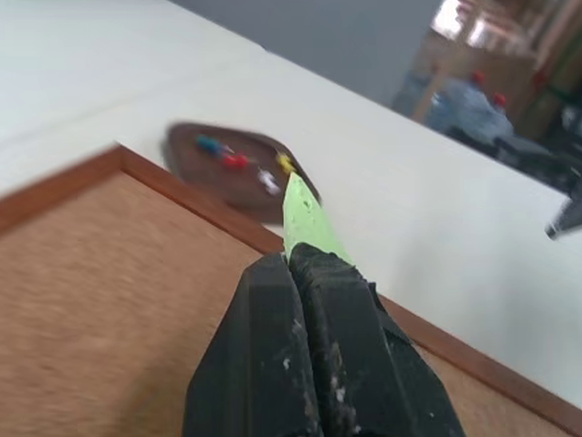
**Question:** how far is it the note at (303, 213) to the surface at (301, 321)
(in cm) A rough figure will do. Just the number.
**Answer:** 5

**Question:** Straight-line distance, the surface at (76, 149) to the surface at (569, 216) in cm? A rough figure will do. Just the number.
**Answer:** 24

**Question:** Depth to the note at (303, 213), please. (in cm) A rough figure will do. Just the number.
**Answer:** 12

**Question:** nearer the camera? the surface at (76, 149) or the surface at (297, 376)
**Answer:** surface at (297, 376)

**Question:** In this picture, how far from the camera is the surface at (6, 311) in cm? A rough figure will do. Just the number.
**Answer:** 17

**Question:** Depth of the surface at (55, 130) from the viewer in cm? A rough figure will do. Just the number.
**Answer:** 30

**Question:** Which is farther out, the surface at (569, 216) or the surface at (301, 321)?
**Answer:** surface at (569, 216)

